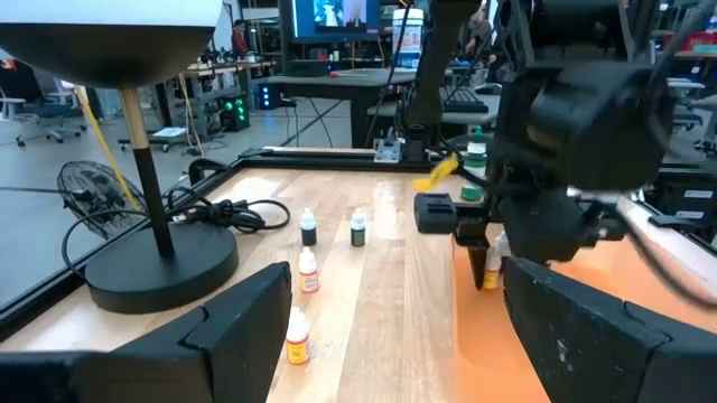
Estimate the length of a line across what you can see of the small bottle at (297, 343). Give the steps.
Physical span ≈ 4.5 cm
Endpoints: (297, 307), (297, 364)
Apparent span = 364 − 307 = 57 px
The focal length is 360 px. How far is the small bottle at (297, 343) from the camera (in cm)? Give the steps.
Distance = focal length × physical span ÷ apparent span = 360 × 4.5 ÷ 57 = 28.4 cm
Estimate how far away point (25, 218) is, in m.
2.55
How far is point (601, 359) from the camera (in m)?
0.07
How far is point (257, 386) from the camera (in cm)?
8.0
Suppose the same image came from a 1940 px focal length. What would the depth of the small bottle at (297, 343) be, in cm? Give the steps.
Distance = focal length × physical span ÷ apparent span = 1940 × 4.5 ÷ 57 = 153.2 cm
